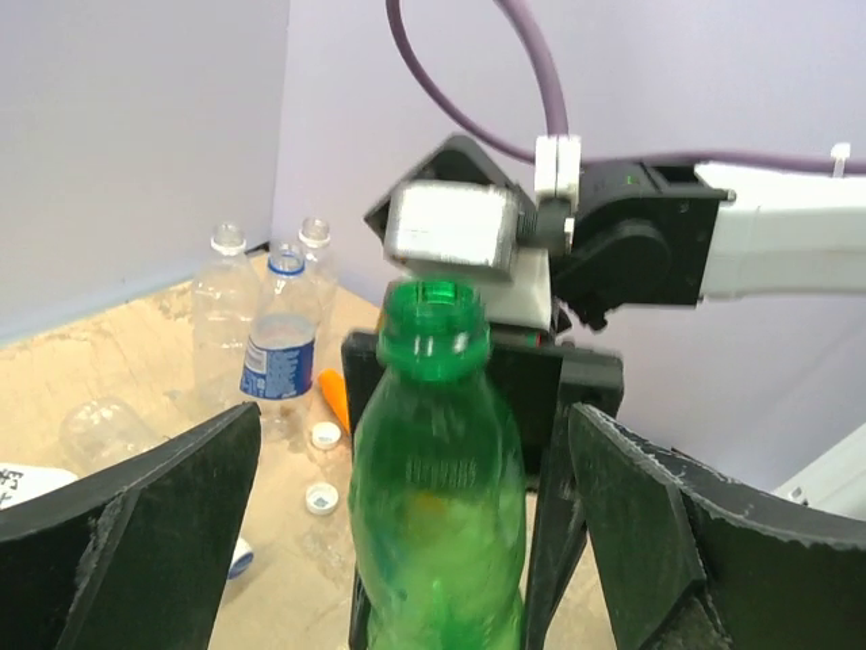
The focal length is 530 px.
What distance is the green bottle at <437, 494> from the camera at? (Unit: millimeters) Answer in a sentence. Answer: The distance between the lens and the green bottle at <437, 494> is 142 millimeters.
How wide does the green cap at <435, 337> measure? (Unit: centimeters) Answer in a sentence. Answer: The width across the green cap at <435, 337> works out to 2.9 centimeters.
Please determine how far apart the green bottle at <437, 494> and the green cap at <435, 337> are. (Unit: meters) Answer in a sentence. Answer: In the real scene, the green bottle at <437, 494> and the green cap at <435, 337> are separated by 0.044 meters, point to point.
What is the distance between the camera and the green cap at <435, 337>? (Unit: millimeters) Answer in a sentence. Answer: The estimated depth of the green cap at <435, 337> from the camera is 132 millimeters.
